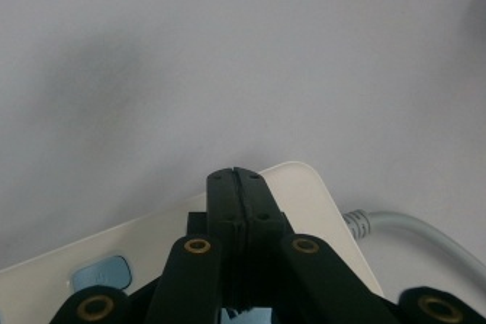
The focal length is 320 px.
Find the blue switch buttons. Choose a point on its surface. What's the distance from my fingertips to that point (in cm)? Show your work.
Where the fingertips would meet: at (230, 195), depth ≈ 11.4 cm
Blue switch buttons: at (102, 273), depth ≈ 10.6 cm
Forward = object depth - fingertip depth = 10.6 - 11.4 = -0.8 cm
Right of the fingertips ≈ -4.4 cm
Down from the fingertips ≈ 2.6 cm
Straight-line distance = √(forward² + right² + down²) = √((-0.8)² + (-4.4)² + 2.6²) = 5.2 cm
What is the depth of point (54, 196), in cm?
14.1
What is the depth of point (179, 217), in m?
0.12
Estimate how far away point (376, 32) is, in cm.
20.0
